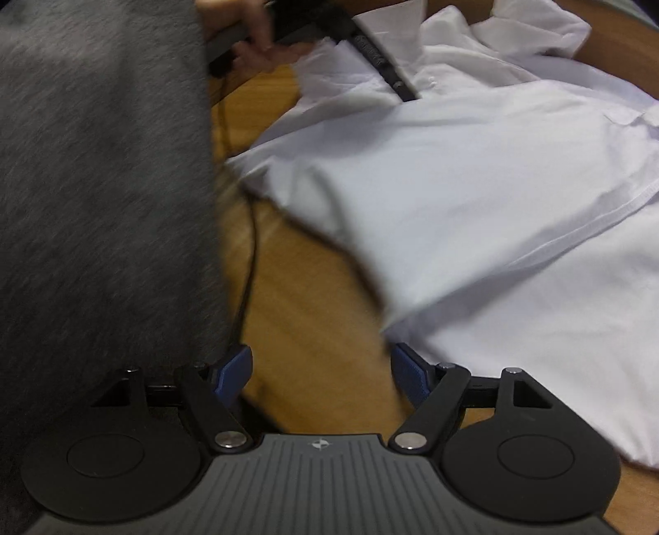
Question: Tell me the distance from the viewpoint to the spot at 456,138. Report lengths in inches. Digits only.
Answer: 8

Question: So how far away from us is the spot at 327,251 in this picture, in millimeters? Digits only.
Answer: 228

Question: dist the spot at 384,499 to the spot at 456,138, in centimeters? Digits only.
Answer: 25

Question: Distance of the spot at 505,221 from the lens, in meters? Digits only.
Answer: 0.17

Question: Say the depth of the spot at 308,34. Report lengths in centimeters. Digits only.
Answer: 19

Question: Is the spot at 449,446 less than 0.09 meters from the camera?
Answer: yes

